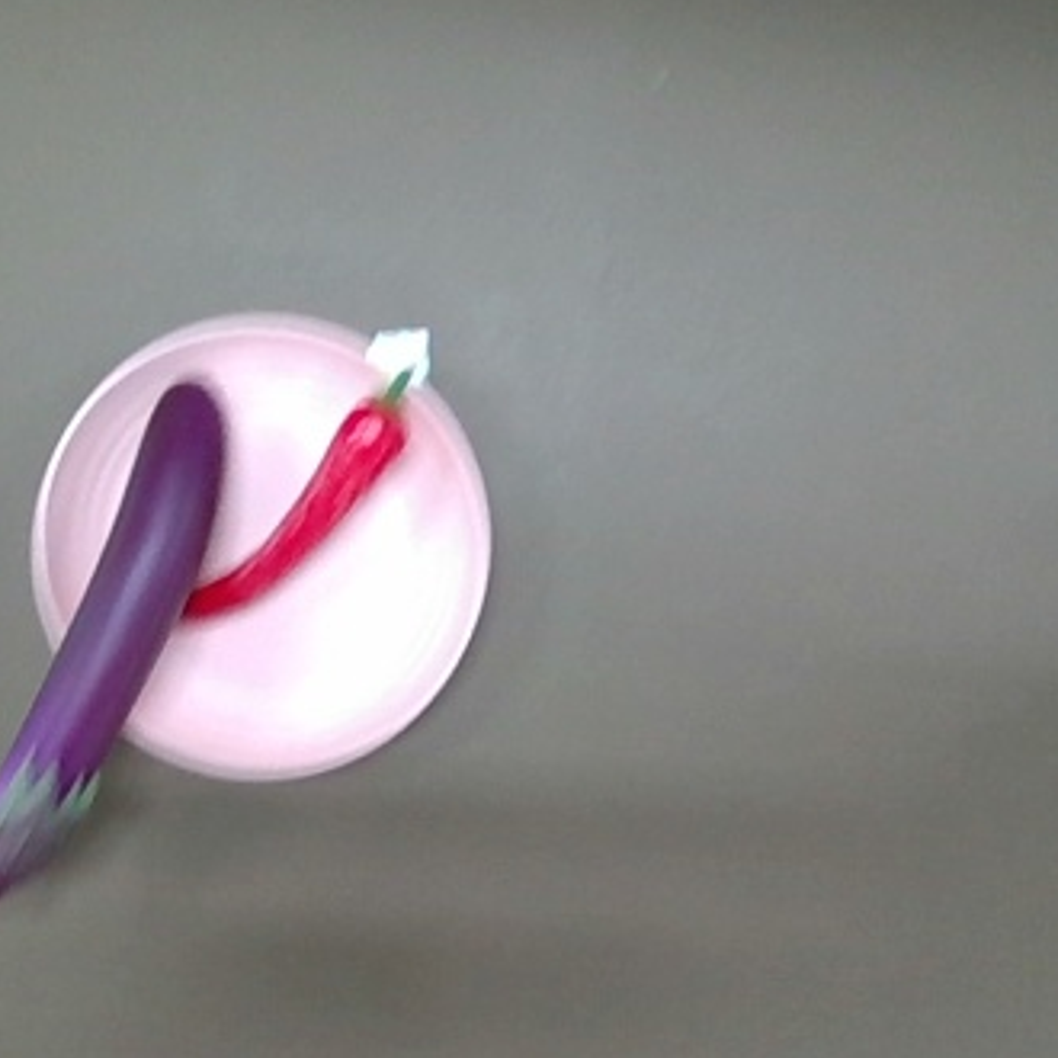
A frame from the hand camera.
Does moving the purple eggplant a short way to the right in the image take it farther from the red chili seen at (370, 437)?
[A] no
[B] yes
A

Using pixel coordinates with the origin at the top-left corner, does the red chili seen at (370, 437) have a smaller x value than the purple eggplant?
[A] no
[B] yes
A

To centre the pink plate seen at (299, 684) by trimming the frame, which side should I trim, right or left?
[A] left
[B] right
B

